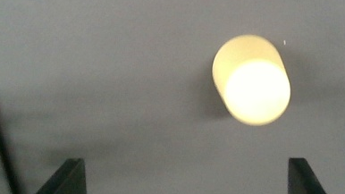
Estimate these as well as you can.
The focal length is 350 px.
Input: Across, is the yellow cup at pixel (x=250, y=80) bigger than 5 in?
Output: No.
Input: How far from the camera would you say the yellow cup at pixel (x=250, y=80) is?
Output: 29.2 cm.
